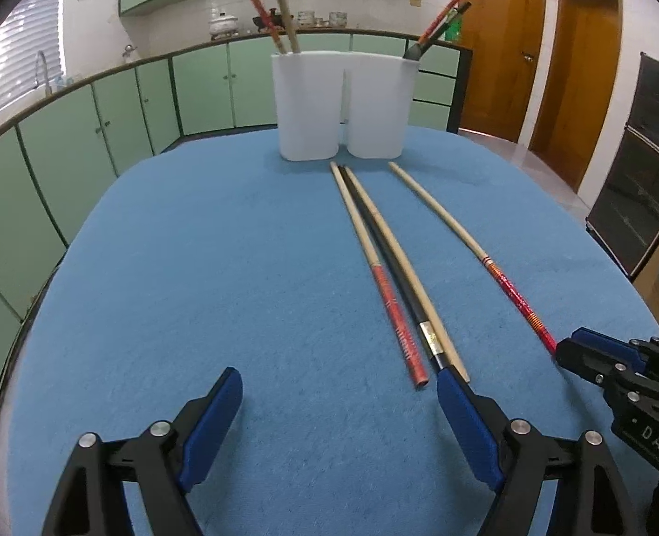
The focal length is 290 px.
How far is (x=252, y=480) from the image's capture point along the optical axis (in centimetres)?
9.2

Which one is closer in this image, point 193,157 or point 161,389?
point 161,389

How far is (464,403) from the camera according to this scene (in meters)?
0.081

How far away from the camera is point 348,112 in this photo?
0.898ft

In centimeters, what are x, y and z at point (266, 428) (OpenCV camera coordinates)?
(-2.9, 7.0, 11.0)

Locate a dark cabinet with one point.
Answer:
(655, 170)

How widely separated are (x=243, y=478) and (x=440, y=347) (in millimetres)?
114

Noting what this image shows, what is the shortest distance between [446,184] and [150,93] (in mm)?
2015

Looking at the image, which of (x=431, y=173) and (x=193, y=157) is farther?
(x=193, y=157)

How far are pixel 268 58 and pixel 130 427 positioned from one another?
6.839 ft

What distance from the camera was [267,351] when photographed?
13.8cm

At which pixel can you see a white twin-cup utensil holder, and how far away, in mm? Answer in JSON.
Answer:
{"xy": [312, 106], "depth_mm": 254}

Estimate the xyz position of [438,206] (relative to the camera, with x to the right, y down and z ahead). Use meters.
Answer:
(0.094, -0.055, 0.231)

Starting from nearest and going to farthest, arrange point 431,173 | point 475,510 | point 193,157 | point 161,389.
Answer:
point 475,510 → point 161,389 → point 431,173 → point 193,157

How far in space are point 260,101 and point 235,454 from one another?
213.5cm

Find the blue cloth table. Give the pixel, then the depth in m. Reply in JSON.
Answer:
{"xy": [176, 277], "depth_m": 0.174}

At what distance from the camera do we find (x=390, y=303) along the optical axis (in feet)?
0.512

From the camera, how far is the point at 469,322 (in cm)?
15.1

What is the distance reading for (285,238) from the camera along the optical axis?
20.1cm

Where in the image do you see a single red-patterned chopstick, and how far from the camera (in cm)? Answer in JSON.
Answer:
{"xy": [502, 277], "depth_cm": 17.4}

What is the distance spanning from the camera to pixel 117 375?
0.121 metres
